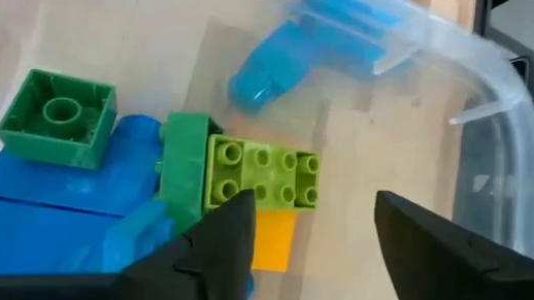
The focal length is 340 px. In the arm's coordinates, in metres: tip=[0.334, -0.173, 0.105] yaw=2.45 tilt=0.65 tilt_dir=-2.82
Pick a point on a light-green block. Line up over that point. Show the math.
Light-green block: at (261, 174)
Where the gripper would land: (265, 209)
Offset right in the image ≈ -0.003 m
Offset up in the image ≈ 0.016 m
Image right, in the arm's axes = (cos(yaw), sin(yaw)) = (cos(2.45), sin(2.45)) = (-0.770, 0.638)
Image up, in the arm's axes = (-sin(yaw), cos(yaw)) = (-0.638, -0.770)
Move = offset right · image right + offset up · image up = -0.003 · (-0.770, 0.638) + 0.016 · (-0.638, -0.770) = (-0.008, -0.014) m
New position = tip + move = (0.334, -0.173) + (-0.008, -0.014) = (0.326, -0.187) m
Distance to move = √((-0.008)² + (-0.014)²) = 0.016 m
Lined up already (within 0.02 m)? 0.016 < 0.02, so yes
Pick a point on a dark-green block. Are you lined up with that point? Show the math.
Dark-green block: at (58, 115)
Where the gripper would land: (265, 209)
Offset right in the image ≈ -0.090 m
Offset up in the image ≈ 0.036 m
Image right, in the arm's axes = (cos(yaw), sin(yaw)) = (cos(2.45), sin(2.45)) = (-0.770, 0.638)
Image up, in the arm's axes = (-sin(yaw), cos(yaw)) = (-0.638, -0.770)
Move = offset right · image right + offset up · image up = -0.090 · (-0.770, 0.638) + 0.036 · (-0.638, -0.770) = (0.046, -0.085) m
New position = tip + move = (0.334, -0.173) + (0.046, -0.085) = (0.380, -0.258) m
Distance to move = √(0.046² + (-0.085)²) = 0.097 m
Lined up (within 0.02 m)? 0.097 ≥ 0.02, so no
